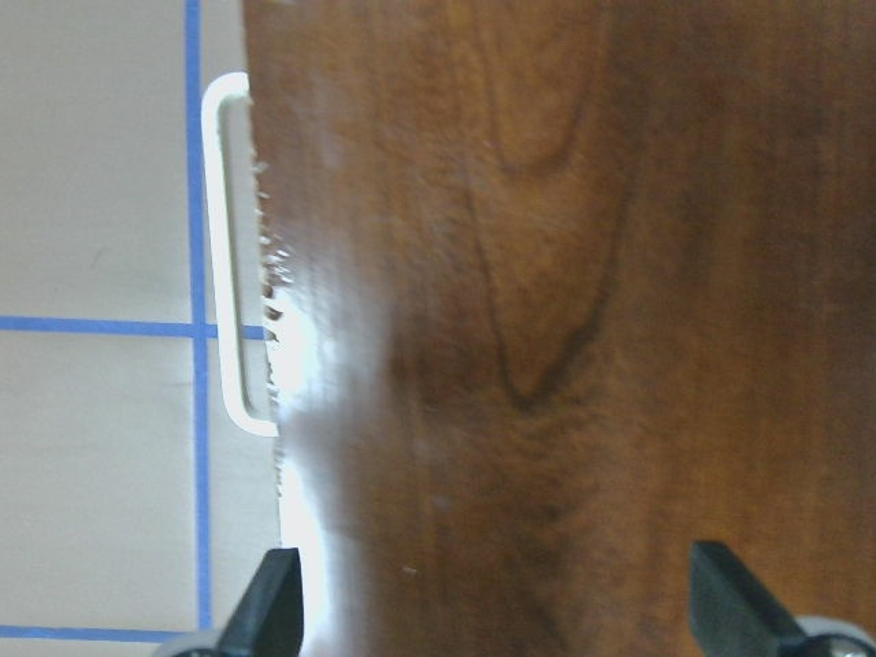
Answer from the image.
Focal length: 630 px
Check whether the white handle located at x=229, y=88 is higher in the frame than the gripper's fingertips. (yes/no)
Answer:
Yes.
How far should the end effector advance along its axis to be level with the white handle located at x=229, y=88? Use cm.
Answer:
14.4 centimeters from the fingertips.
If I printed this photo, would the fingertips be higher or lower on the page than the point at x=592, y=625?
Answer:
The fingertips are higher in the photo.
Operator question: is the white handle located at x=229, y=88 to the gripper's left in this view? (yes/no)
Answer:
yes
